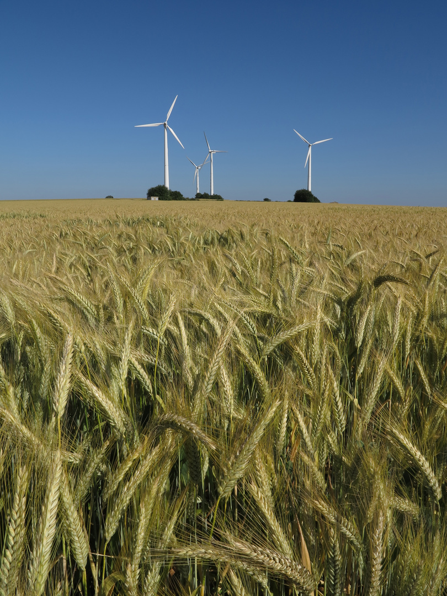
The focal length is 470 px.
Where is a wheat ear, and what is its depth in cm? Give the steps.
Location: (246, 451)
Opposite edges: (220, 497), (278, 398)
Apparent size = √((278 − 220)² + (497 − 398)²) = 115 px
Real size ≈ 10.0 cm
Distance = focal length × real size ÷ apparent size = 470 × 10.0 ÷ 115 = 40.9 cm
